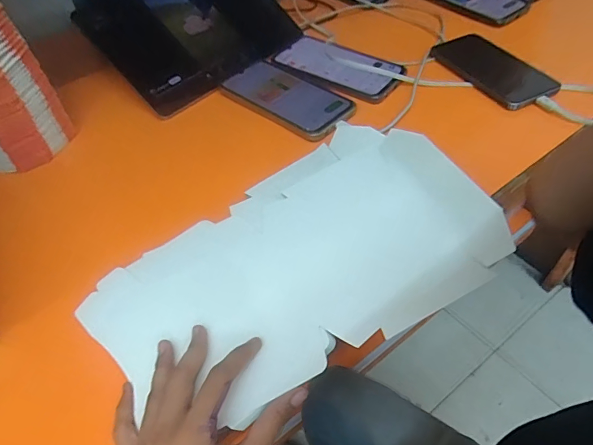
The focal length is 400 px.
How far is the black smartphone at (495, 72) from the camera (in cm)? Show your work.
Edge pixels: (430, 52), (560, 88)
True span parallel to the image plane ≈ 17.0 cm
Span in pixels = √((560 - 430)² + (88 - 52)²) = 135 px
Depth = focal length × true span / span in pixels = 400 × 17.0 / 135 = 50.4 cm
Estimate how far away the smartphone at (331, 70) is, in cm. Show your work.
Edge pixels: (280, 52), (393, 87)
True span parallel to the image plane ≈ 15.2 cm
Span in pixels = √((393 - 280)² + (87 - 52)²) = 118 px
Depth = focal length × true span / span in pixels = 400 × 15.2 / 118 = 51.5 cm
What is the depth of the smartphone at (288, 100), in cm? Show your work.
Edge pixels: (234, 75), (337, 123)
True span parallel to the image plane ≈ 14.1 cm
Span in pixels = √((337 - 234)² + (123 - 75)²) = 114 px
Depth = focal length × true span / span in pixels = 400 × 14.1 / 114 = 49.5 cm
